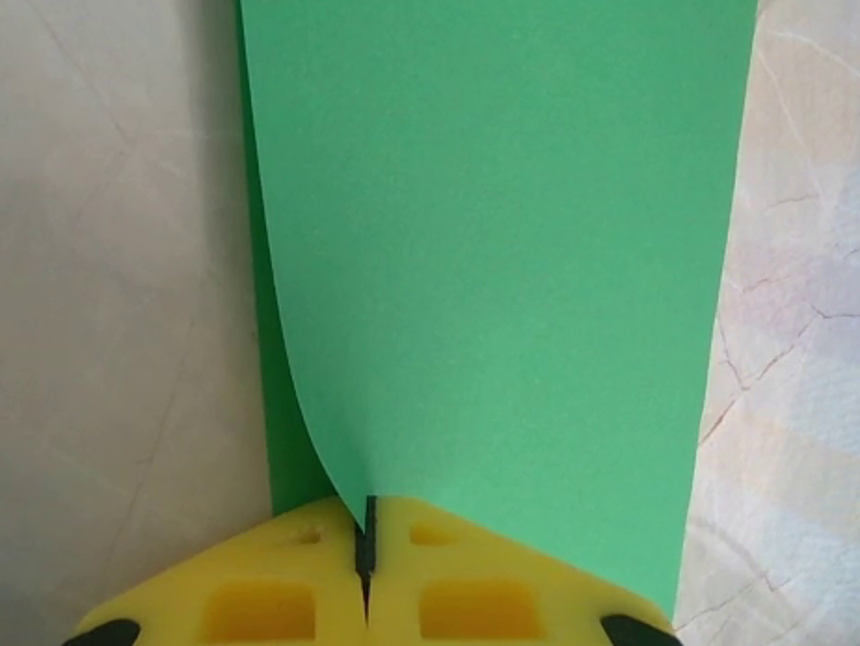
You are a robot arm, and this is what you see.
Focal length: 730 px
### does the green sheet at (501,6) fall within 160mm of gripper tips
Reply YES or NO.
YES.

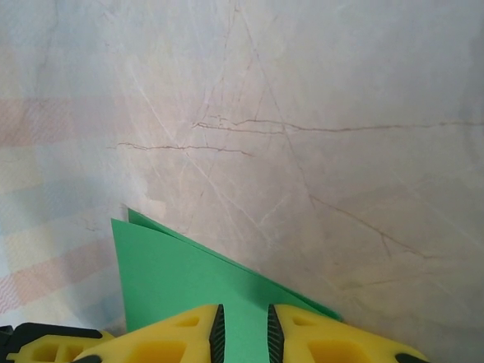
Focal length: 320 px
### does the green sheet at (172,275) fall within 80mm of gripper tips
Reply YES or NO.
YES.

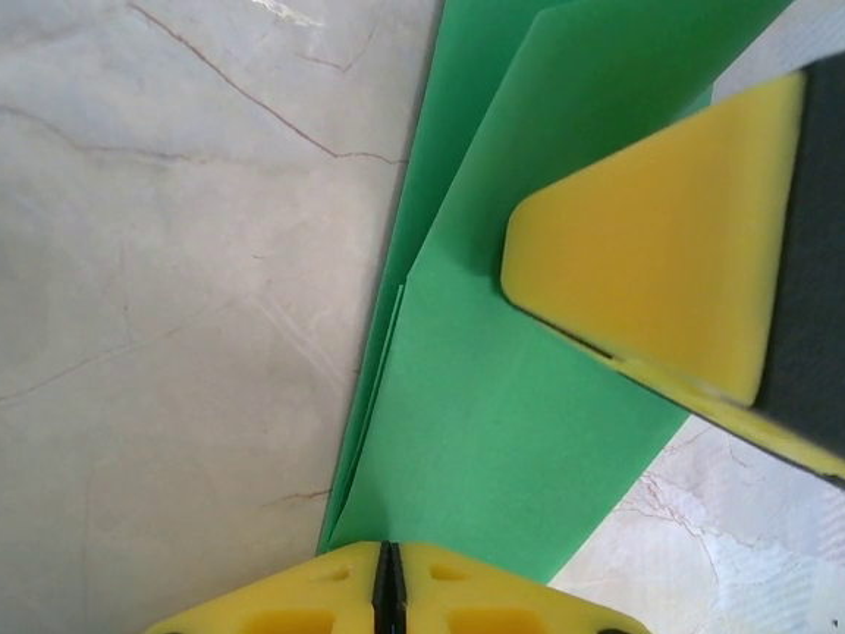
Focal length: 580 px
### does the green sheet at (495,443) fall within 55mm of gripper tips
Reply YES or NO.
YES.

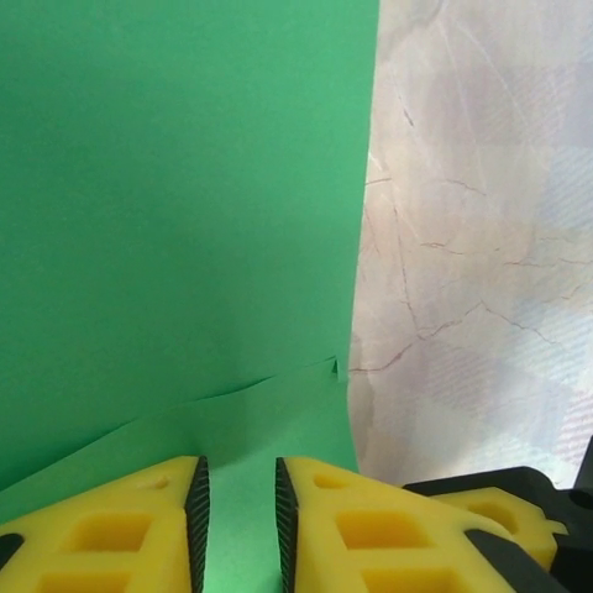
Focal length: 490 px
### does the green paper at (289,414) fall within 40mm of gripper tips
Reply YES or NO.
YES.

